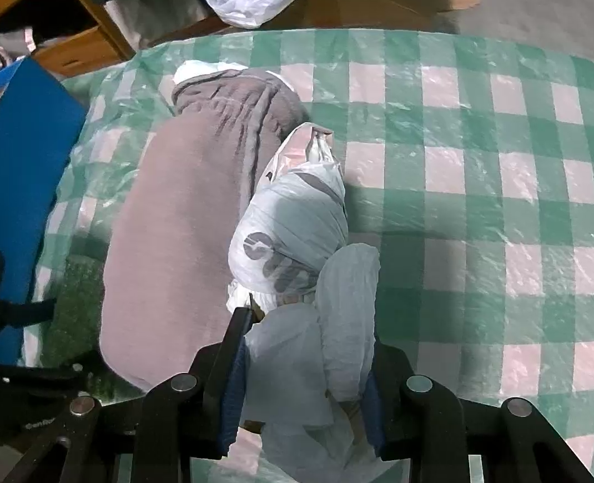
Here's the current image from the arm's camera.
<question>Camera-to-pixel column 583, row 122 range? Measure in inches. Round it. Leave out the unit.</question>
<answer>8</answer>
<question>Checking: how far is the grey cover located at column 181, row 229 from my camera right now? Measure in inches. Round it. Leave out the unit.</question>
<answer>7</answer>
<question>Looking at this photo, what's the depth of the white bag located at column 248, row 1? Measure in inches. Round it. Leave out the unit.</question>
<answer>15</answer>
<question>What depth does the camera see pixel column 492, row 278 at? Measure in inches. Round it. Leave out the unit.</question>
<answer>8</answer>
